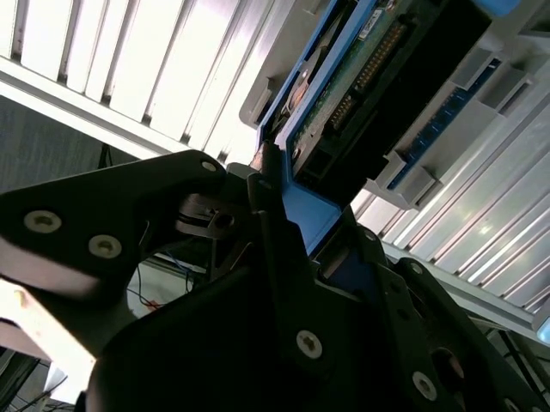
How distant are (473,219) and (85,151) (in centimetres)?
123.2

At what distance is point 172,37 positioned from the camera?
28.4 cm

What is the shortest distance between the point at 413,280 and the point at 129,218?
0.298 feet

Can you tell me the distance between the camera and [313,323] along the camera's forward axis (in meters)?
0.071

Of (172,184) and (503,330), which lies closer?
(172,184)

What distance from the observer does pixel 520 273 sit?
41.1 centimetres

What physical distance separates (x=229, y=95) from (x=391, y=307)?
26.6cm

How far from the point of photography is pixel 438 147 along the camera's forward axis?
32.4cm

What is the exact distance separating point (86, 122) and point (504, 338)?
1.763m

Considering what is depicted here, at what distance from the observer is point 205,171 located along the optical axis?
10.7 centimetres

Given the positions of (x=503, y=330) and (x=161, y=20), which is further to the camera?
(x=503, y=330)

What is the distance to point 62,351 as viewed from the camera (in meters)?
0.064

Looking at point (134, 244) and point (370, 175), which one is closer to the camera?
point (134, 244)

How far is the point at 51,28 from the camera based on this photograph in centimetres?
28.1

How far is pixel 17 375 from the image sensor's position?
5.127 feet

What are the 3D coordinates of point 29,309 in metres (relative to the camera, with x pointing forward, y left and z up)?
(0.066, 0.048, -0.021)

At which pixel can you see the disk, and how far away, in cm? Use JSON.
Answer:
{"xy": [361, 77], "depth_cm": 11.2}

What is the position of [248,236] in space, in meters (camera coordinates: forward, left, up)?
(0.096, 0.007, -0.009)
